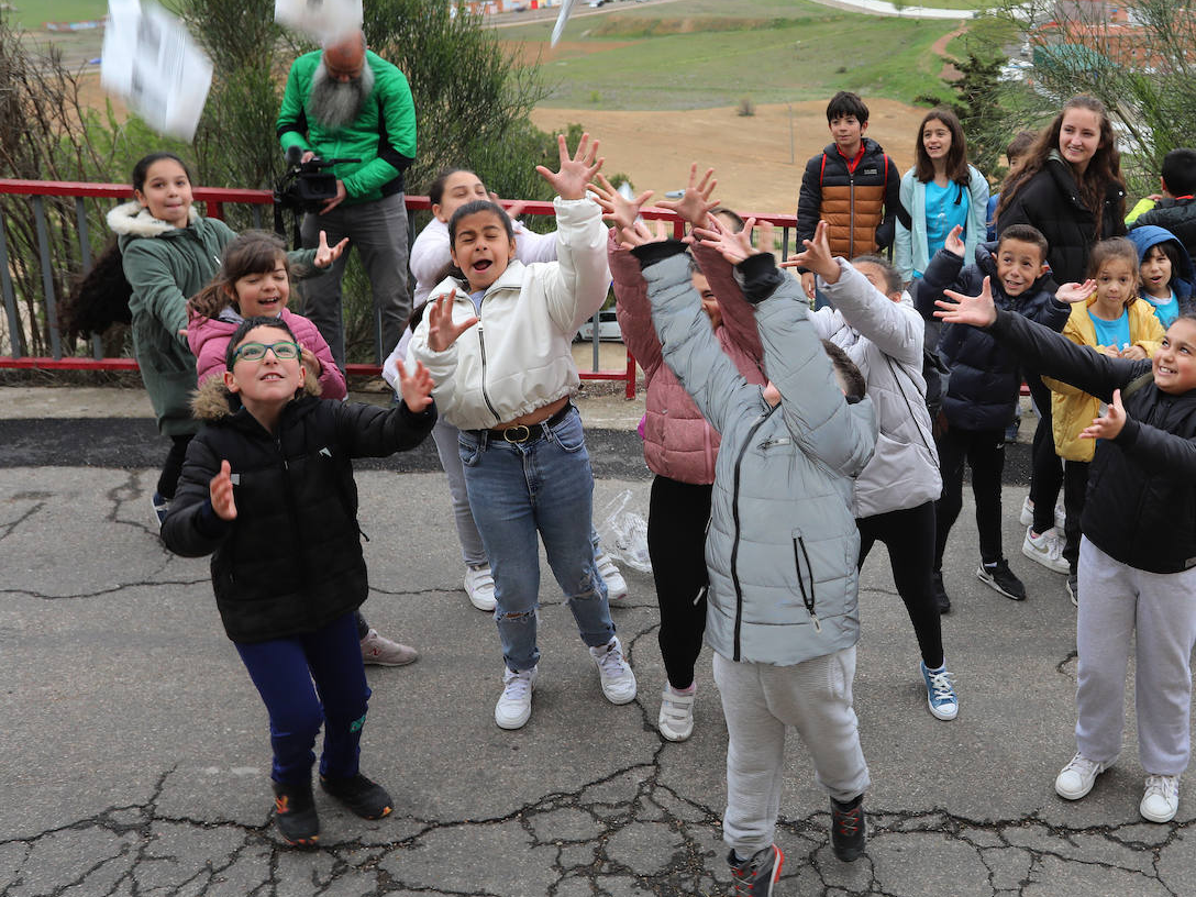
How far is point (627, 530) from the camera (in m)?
5.633
